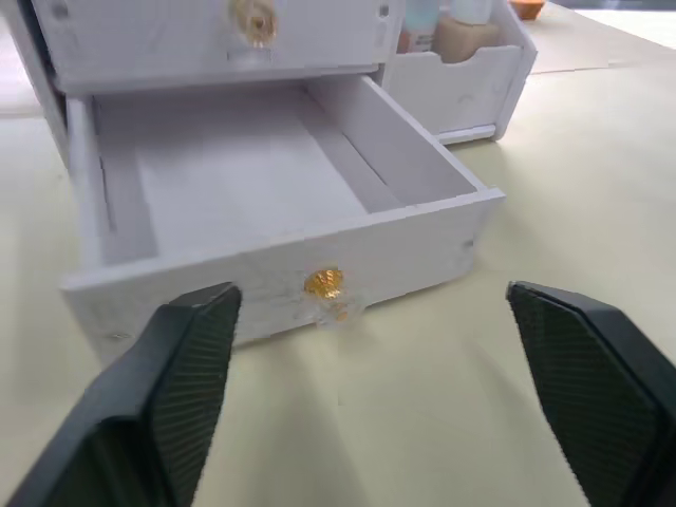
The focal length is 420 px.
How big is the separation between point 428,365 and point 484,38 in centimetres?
21.8

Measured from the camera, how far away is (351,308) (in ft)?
0.546

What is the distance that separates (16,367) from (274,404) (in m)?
0.095

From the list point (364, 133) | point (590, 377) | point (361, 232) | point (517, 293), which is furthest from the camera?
point (364, 133)

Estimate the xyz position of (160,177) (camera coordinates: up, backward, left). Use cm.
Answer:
(3.6, -20.7, 8.7)

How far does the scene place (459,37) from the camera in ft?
0.861

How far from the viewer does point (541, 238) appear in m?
0.231

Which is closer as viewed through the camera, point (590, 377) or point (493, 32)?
point (590, 377)

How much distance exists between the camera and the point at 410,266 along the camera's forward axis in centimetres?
16.5

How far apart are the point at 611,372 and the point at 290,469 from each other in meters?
0.101

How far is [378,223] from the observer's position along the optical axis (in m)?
0.137

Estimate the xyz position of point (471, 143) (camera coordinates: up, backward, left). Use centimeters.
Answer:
(8.0, -31.0, -10.0)

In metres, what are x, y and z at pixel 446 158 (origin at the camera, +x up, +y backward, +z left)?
(0.039, -0.177, -0.046)

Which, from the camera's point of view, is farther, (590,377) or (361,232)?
(361,232)

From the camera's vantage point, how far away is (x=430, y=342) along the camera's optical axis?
171 millimetres

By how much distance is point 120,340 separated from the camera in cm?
12.4

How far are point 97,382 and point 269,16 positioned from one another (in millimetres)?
164

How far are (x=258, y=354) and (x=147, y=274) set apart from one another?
64 millimetres

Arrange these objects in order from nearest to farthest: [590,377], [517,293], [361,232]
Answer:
1. [590,377]
2. [517,293]
3. [361,232]

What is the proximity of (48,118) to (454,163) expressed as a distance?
0.168 meters

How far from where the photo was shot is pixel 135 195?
0.197m

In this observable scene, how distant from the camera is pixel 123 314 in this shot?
0.118 metres
